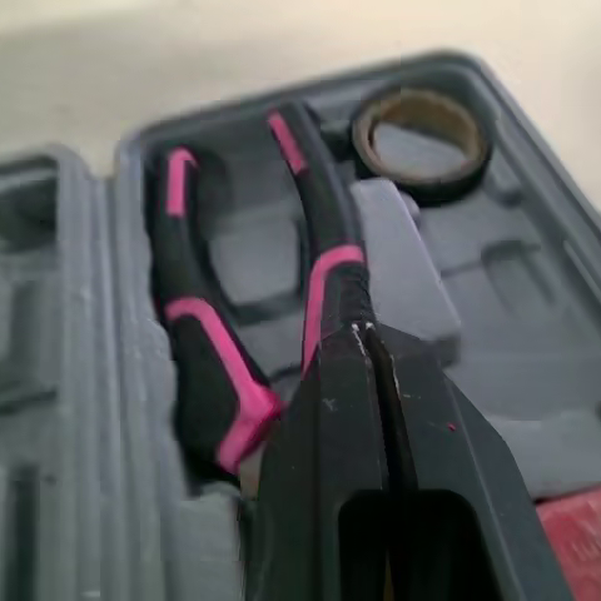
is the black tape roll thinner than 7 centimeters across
yes
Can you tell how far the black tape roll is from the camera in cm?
15.1 centimeters
